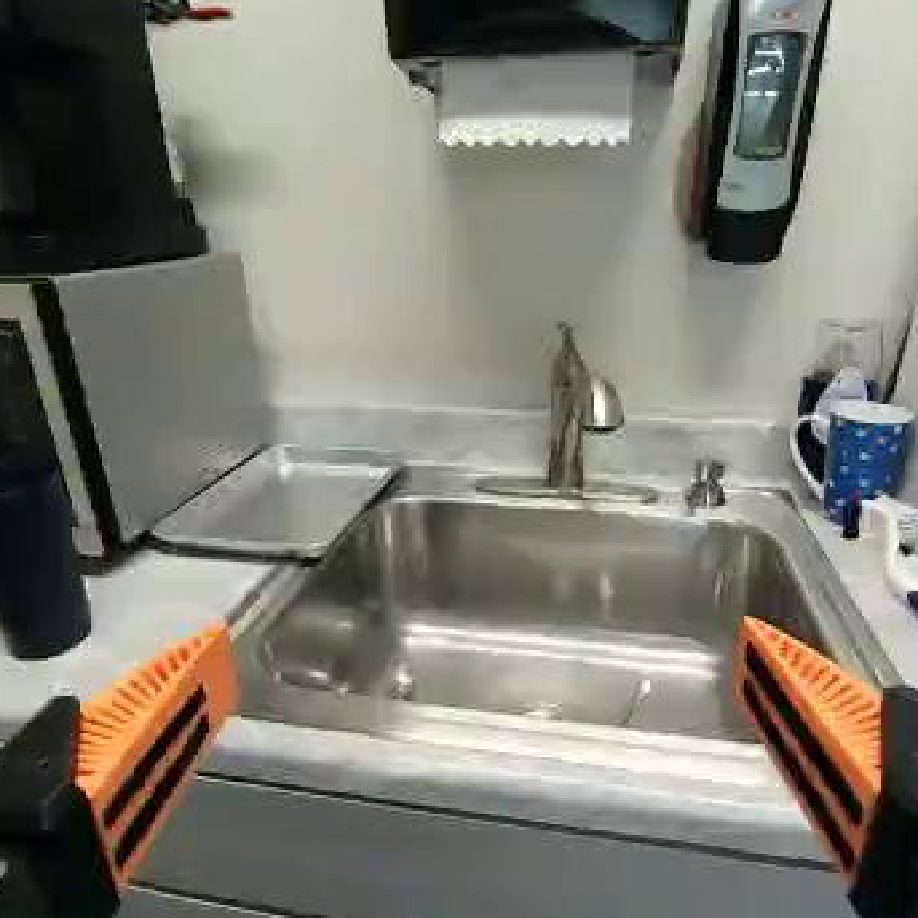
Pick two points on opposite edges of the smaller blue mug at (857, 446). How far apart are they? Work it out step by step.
Real size ≈ 12.0 cm
Opposite edges: (835, 406), (883, 492)
Size in pixels = sqrt((883 - 835)^2 + (492 - 406)^2) = 98 px
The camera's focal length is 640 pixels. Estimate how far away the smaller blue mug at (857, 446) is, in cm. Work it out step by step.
Distance = focal length * real size / size in pixels = 640 * 12.0 / 98 = 78.4 cm
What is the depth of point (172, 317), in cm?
77.9
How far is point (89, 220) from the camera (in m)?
0.713
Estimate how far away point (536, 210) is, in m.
0.887
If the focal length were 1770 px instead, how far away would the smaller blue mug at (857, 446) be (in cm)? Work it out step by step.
Distance = focal length * real size / size in pixels = 1770 * 12.0 / 98 = 216.7 cm
